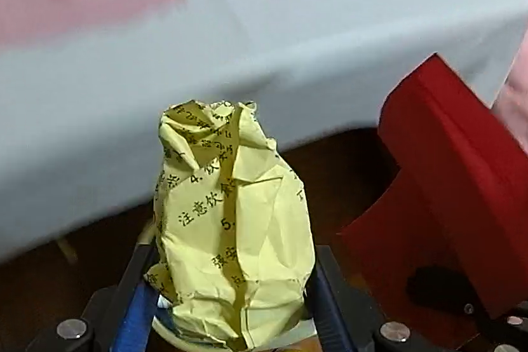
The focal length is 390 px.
The span of the yellow wrapper from edge to edge is 39 mm.
Looking through the camera, the yellow wrapper is about 91 mm away.
Lengthwise, the yellow wrapper comes in at around 62 mm.
Seen from the camera, the red envelope lies at a depth of 98 mm.
